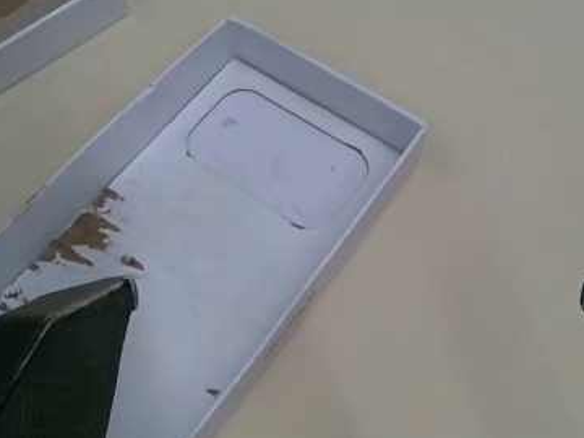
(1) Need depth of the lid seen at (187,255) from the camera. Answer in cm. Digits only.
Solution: 24.7
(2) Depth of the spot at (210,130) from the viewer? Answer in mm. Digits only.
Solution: 275
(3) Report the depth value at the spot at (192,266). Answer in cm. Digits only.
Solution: 24.5
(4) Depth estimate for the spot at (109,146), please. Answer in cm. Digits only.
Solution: 25.2
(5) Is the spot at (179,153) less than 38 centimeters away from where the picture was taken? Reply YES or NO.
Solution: YES.
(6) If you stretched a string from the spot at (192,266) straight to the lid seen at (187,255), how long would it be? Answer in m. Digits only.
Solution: 0.005
